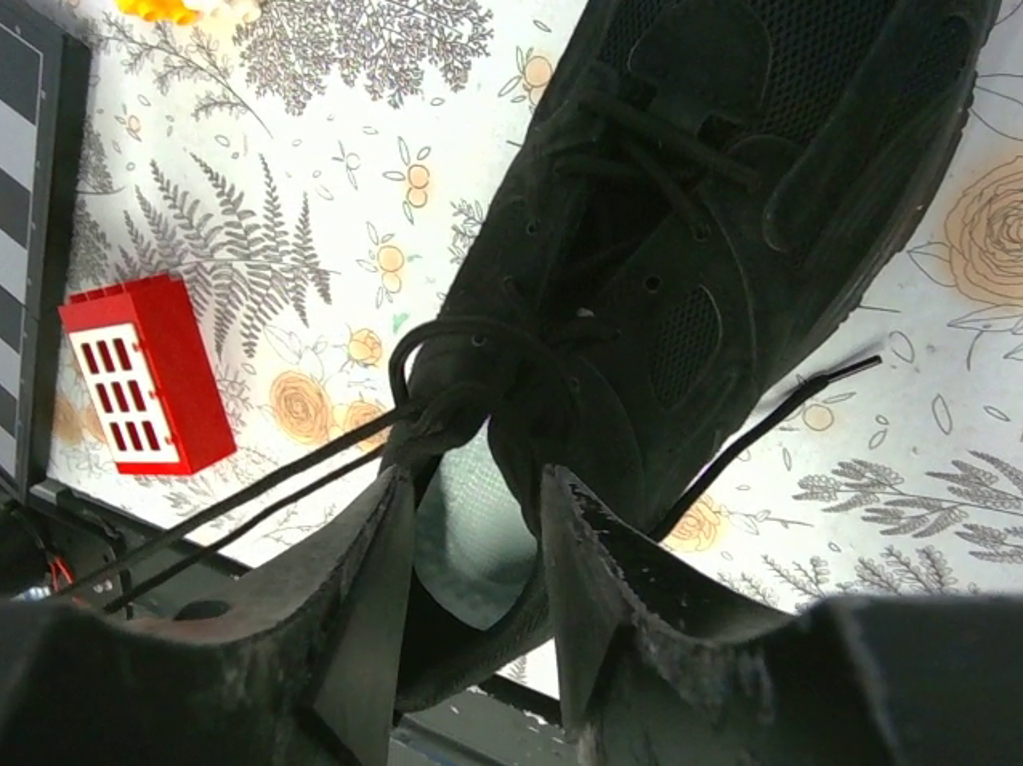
Test: the red block width greater than 5 in? (yes/no)
Answer:
no
Estimate the physical length of the red block from the picture. No need to be exact.
Answer:
4 in
Find the distance between the shoe seen at (725,172) and the red block seen at (130,324). No need to be exact.
Answer:
11 in
Distance of the shoe from the lens? No need to be exact.
Answer:
6 in
